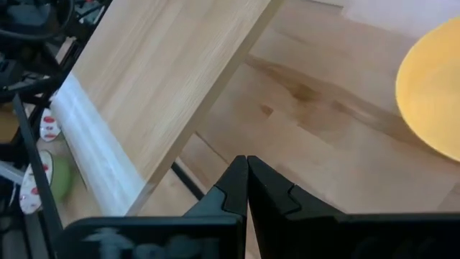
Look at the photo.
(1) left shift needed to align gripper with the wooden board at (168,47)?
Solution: yes
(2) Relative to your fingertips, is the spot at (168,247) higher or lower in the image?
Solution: lower
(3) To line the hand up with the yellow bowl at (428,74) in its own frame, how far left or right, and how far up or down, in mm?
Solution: right 162 millimeters and up 30 millimeters
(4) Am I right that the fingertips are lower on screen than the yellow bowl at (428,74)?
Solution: yes
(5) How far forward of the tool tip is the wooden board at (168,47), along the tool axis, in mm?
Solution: 99 millimeters
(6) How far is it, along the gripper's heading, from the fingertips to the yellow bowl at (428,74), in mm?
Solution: 109 millimeters
